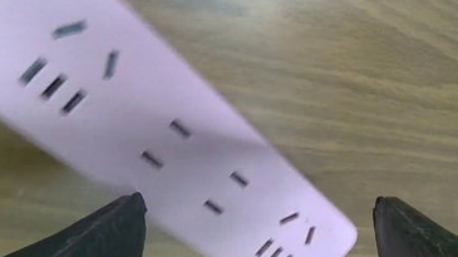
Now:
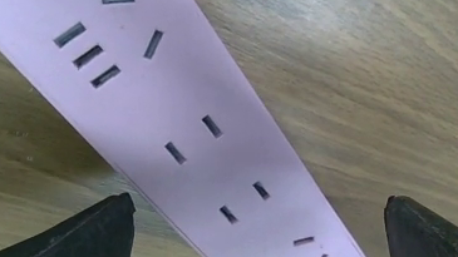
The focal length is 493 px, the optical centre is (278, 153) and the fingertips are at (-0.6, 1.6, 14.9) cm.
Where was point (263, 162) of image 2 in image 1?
[236, 154]
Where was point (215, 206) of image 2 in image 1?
[199, 201]
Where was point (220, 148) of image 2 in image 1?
[192, 148]
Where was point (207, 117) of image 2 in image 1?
[175, 121]
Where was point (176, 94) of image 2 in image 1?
[141, 106]
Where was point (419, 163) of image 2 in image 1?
[386, 126]
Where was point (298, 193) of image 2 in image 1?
[275, 176]
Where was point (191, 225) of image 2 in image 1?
[180, 223]
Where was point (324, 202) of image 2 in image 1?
[302, 180]
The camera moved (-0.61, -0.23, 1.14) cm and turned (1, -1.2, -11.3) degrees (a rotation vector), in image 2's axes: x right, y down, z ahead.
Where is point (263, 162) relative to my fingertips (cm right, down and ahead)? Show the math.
Match in image 1: (236, 154)
Lens distortion: small
Without the rotation = (236, 154) rotated by (-1, 1.2, 11.3) degrees = (246, 155)
Shift in x = 246 − 263 = -17 px
Pixels from centre = 246 − 278 = -32 px
Depth = (focal length × move right − pixels from centre × move ahead) ÷ shift = (493 × (-0.61) − (-32) × 1.14) ÷ (-17) = (-300.73 − (-36.48)) ÷ (-17) = -264.25 ÷ (-17) = 15.5 cm
Right of the camera = (x − centre x) × depth ÷ focal length = (263 − 278) × 15.5 ÷ 493 = -0.5 cm
Down from the camera = (y − centre y) × depth ÷ focal length = (162 − 153) × 15.5 ÷ 493 = 0.3 cm
Offset = (right, down, depth) − fingertips = (-0.5, 0.3, 15.5) − (-0.6, 1.6, 14.9) = (0.1, -1.3, 0.6) cm
Would closing now pinch that exact spot? maybe
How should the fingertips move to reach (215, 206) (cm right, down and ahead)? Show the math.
Match in image 1: (199, 201)
Lens distortion: small
Without the rotation = (199, 201) rotated by (-1, 1.2, 11.3) degrees = (201, 194)
Shift in x = 201 − 215 = -14 px
Pixels from centre = 201 − 278 = -77 px
Depth = (focal length × move right − pixels from centre × move ahead) ÷ shift = (493 × (-0.61) − (-77) × 1.14) ÷ (-14) = (-300.73 − (-87.78)) ÷ (-14) = -212.95 ÷ (-14) = 15.2 cm
Right of the camera = (x − centre x) × depth ÷ focal length = (215 − 278) × 15.2 ÷ 493 = -1.9 cm
Down from the camera = (y − centre y) × depth ÷ focal length = (206 − 153) × 15.2 ÷ 493 = 1.6 cm
Offset = (right, down, depth) − fingertips = (-1.9, 1.6, 15.2) − (-0.6, 1.6, 14.9) = (-1.3, 0.0, 0.3) cm
Would closing now pinch that exact spot? yes
